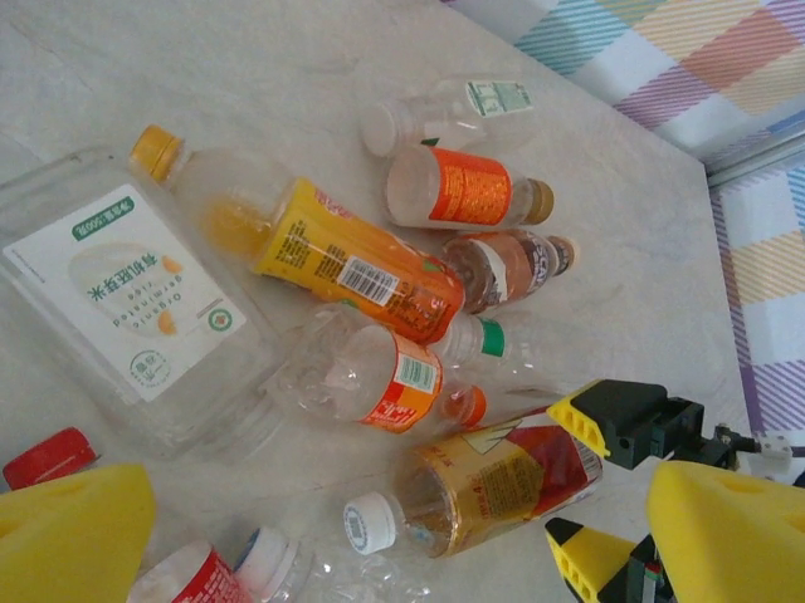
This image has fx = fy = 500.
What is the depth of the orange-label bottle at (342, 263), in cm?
30.1
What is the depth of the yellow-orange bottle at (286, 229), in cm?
27.7
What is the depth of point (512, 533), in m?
0.369
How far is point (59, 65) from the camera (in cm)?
27.8
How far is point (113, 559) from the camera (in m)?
0.081
